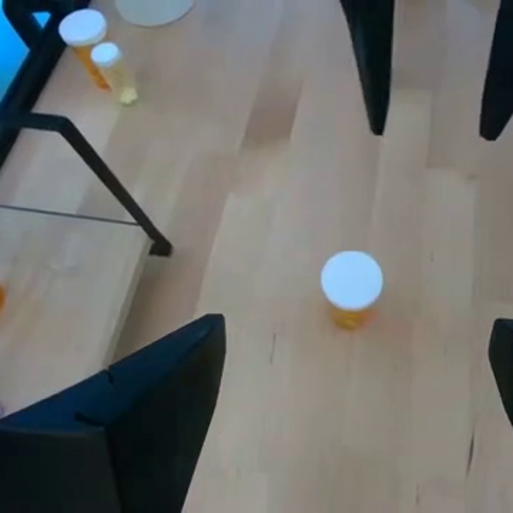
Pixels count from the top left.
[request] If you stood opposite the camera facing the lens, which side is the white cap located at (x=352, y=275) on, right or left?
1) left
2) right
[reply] 1)
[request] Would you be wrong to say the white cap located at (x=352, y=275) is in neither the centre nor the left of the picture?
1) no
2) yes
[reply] 1)
